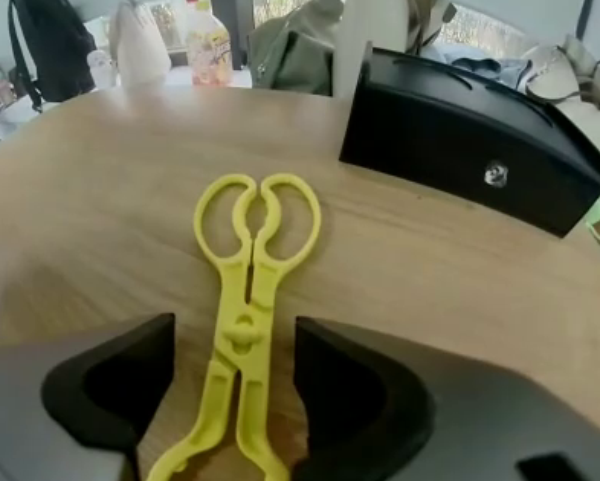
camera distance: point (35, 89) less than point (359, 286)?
Nope.

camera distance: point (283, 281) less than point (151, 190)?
Yep.

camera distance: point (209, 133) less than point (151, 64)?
Yep.

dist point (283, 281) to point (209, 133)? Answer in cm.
Approx. 18.2 cm.

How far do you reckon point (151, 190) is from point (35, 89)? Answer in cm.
Approx. 102.3 cm.

